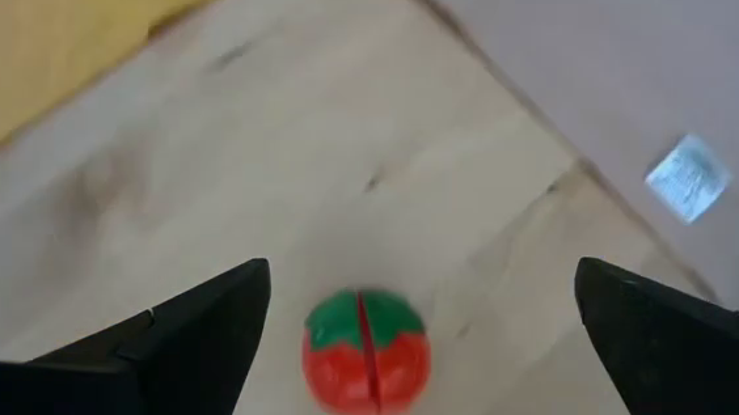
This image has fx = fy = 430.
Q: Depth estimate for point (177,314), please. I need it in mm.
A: Maybe 71 mm.
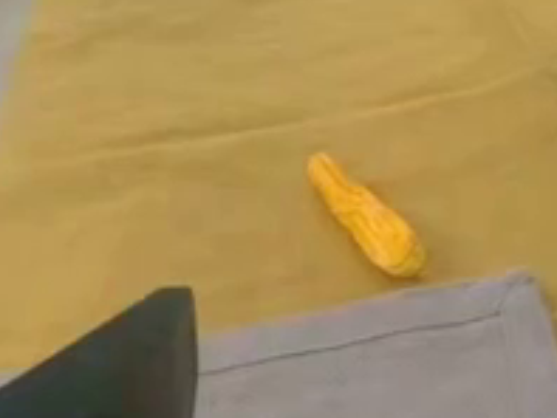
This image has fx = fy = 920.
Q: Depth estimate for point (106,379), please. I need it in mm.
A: Maybe 80 mm.
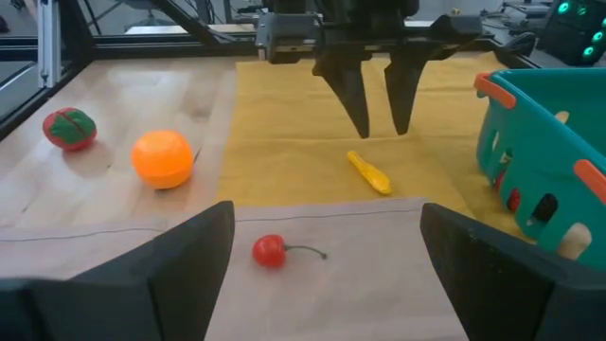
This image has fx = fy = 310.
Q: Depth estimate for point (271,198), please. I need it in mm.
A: Maybe 280 mm.
